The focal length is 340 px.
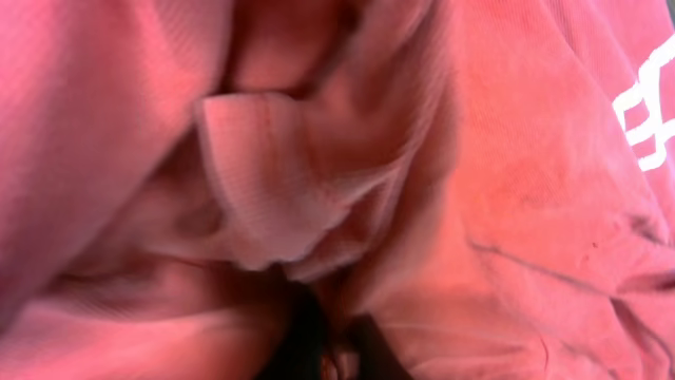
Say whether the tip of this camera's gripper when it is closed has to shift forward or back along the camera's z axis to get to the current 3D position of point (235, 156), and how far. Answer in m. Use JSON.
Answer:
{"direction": "back", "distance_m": 0.019}

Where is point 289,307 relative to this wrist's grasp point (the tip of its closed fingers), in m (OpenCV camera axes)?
(-0.013, -0.001, 0.000)

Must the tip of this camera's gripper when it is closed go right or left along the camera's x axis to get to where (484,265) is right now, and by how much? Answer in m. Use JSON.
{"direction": "right", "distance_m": 0.049}

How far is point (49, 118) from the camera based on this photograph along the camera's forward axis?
6.3 cm

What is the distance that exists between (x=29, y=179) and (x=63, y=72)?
21mm

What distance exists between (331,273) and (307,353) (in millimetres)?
25

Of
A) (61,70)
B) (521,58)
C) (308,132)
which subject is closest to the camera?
(61,70)

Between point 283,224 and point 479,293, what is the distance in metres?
0.07

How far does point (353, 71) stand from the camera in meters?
0.08

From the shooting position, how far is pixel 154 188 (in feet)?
0.25

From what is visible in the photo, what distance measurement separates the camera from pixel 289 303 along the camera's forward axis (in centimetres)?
9.5

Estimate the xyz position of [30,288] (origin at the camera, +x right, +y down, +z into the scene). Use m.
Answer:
(-0.065, 0.021, 0.071)

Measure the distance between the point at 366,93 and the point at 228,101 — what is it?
0.107 ft

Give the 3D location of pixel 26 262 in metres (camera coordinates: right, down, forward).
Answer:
(-0.063, 0.015, 0.069)

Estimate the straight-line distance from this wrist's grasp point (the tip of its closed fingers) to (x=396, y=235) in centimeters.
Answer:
2.7

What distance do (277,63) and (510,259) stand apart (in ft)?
0.33

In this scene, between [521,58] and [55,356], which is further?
[521,58]

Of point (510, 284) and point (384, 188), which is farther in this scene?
point (510, 284)

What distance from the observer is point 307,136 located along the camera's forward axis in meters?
0.08

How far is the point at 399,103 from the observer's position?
0.08m

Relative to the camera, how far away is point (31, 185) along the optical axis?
6.4cm

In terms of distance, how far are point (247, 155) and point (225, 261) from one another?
0.03m

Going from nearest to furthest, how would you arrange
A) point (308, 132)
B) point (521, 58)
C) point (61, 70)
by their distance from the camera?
point (61, 70) → point (308, 132) → point (521, 58)

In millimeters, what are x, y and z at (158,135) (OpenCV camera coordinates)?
(-38, -12, 73)

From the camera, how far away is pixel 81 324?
76 mm

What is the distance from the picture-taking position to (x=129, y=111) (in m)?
0.07
